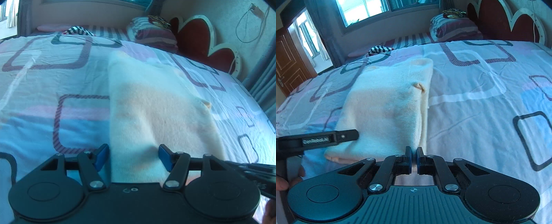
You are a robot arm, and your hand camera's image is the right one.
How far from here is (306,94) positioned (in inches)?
18.35

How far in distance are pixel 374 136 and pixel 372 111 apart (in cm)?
5.8

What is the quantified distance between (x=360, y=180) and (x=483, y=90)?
0.270m

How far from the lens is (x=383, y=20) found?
4.780ft

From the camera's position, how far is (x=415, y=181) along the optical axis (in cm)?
15.5

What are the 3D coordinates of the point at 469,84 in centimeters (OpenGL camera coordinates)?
(12.6, 7.8, -26.1)

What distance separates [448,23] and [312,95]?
1.326 meters

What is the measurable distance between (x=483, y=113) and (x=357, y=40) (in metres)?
2.142

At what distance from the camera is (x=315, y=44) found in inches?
106.00

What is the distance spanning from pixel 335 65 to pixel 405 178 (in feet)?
7.631

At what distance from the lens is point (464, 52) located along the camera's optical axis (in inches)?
14.54

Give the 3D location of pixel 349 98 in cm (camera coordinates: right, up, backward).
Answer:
(-13.3, 4.3, -24.2)

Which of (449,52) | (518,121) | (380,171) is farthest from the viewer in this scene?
(449,52)

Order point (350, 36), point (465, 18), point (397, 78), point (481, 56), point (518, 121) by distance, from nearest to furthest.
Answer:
point (518, 121)
point (397, 78)
point (481, 56)
point (465, 18)
point (350, 36)

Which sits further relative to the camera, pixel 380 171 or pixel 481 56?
pixel 481 56

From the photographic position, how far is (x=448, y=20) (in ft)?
3.361

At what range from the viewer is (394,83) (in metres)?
0.236

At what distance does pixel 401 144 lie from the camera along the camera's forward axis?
0.151m

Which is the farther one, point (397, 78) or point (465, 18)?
point (465, 18)

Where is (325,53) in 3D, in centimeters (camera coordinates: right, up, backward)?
(-267.7, 198.5, -286.1)

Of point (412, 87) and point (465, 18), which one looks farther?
point (465, 18)

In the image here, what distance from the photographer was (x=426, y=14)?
140.3 cm

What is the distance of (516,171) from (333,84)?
592 mm
